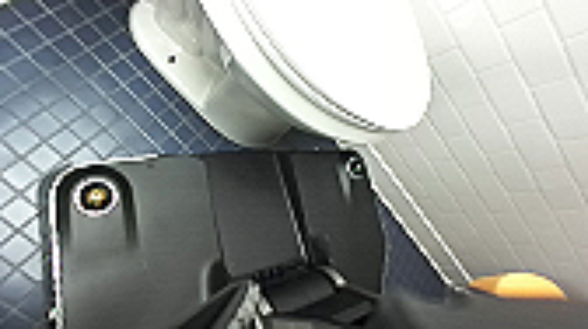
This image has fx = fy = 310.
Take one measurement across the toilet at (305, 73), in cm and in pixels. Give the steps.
Actual span ~ 64.0 cm
Edge pixels: (159, 73), (428, 73)
Span in the image = 428 - 159 = 269 px
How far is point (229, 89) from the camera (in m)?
0.74
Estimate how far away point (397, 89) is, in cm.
58.6
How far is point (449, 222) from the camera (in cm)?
111.7
